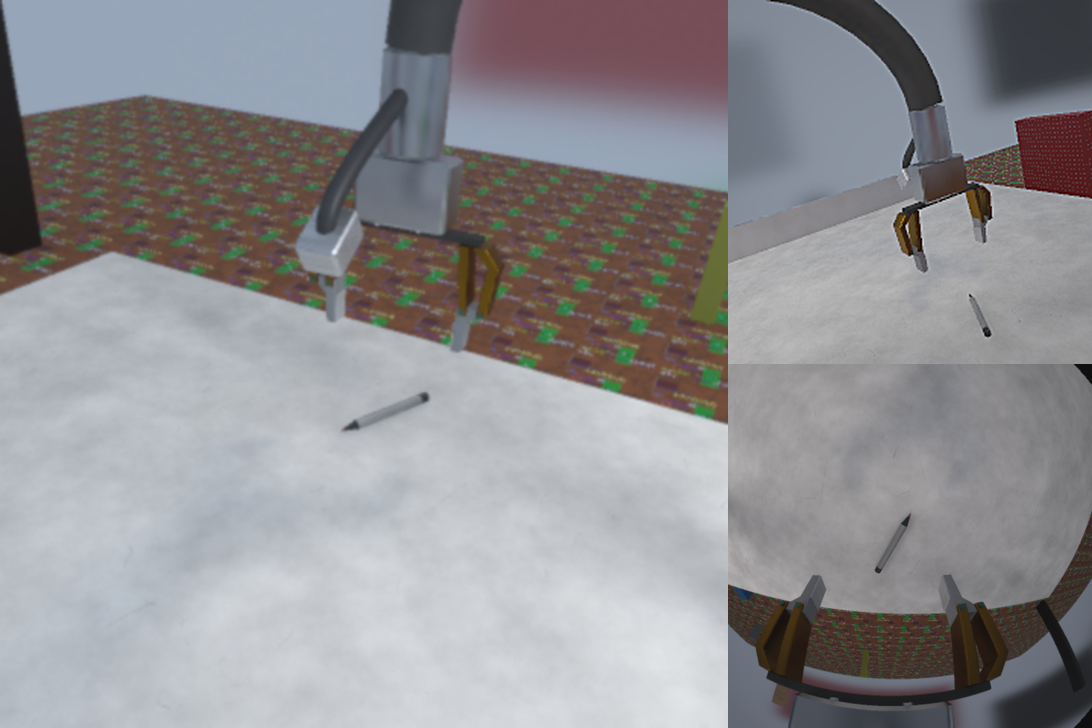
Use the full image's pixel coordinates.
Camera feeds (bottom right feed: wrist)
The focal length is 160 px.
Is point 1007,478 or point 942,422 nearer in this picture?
point 942,422

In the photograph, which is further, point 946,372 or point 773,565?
point 773,565

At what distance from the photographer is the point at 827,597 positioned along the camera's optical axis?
0.912 ft

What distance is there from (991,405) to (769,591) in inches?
20.93

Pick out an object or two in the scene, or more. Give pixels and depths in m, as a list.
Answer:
- pen (892, 544): 0.216 m

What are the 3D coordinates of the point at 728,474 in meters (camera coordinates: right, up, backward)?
(-0.293, 0.123, -0.124)

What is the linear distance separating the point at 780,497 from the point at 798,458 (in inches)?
2.53

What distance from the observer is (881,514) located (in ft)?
0.66

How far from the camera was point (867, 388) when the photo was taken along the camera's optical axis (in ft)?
0.39

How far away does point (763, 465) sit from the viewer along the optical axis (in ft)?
0.46

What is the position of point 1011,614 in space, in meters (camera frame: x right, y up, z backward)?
(1.455, -0.938, -1.858)

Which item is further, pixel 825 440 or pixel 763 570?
pixel 763 570

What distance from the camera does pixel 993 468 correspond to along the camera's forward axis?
18.1 centimetres

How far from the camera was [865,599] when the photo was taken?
28.5 centimetres

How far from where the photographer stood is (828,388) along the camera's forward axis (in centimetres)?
10.7

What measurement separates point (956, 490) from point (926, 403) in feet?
0.37

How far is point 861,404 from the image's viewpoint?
12.8 centimetres

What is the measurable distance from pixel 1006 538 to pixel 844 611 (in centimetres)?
163.8
